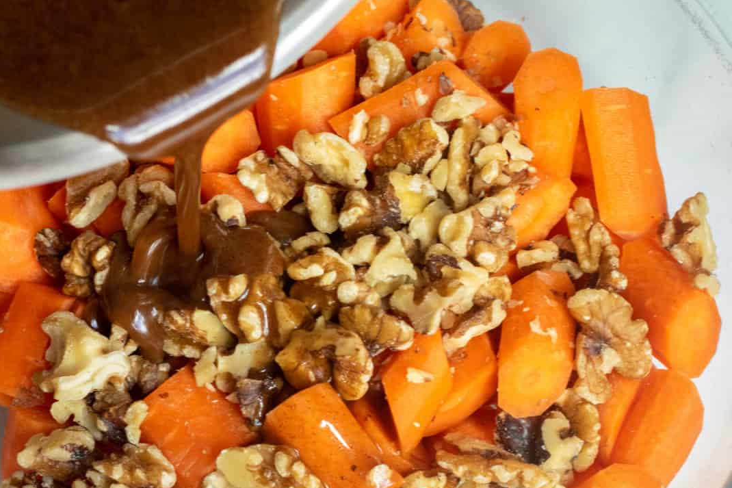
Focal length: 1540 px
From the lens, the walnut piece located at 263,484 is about 411 millimetres away.
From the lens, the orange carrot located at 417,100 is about 450 millimetres away.
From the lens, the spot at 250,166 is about 443 millimetres away.
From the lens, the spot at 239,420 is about 427 millimetres away.
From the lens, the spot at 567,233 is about 458 millimetres away.
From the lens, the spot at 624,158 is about 451 millimetres away.
